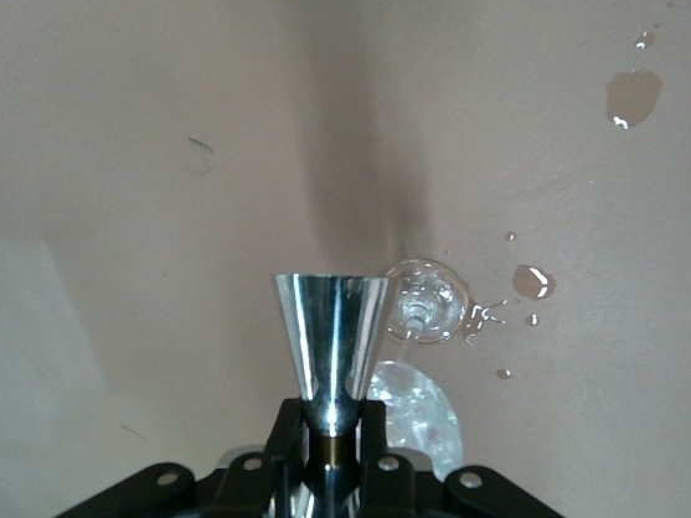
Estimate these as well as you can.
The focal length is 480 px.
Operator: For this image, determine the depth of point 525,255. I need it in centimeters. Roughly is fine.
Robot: It's about 31 centimeters away.
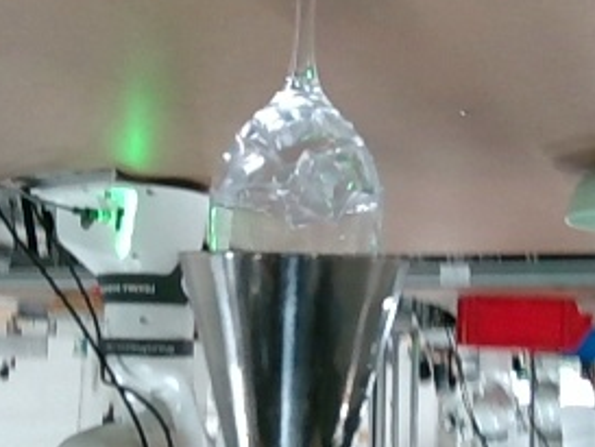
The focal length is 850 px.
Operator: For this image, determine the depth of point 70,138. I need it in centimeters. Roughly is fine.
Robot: It's about 85 centimeters away.
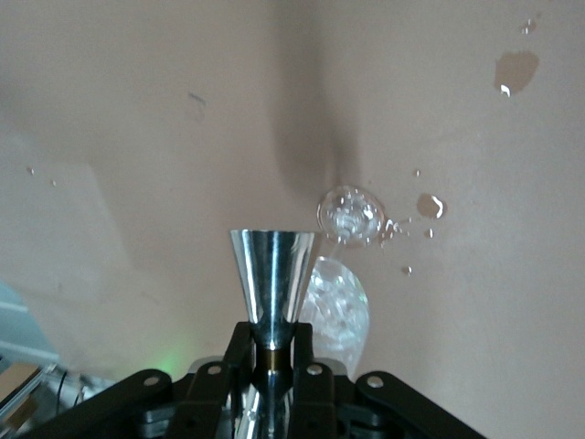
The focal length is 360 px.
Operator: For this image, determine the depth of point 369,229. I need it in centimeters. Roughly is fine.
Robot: It's about 36 centimeters away.
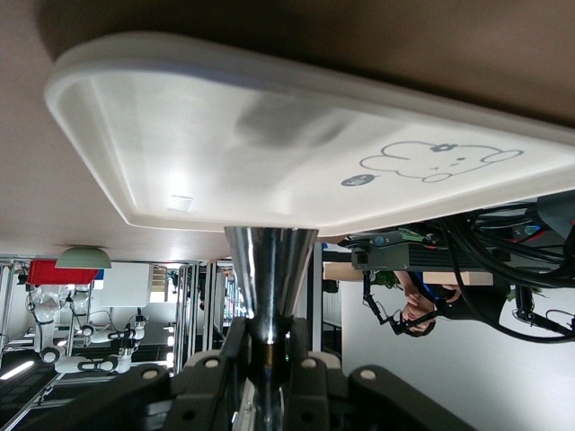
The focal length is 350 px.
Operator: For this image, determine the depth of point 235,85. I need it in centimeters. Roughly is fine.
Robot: It's about 8 centimeters away.
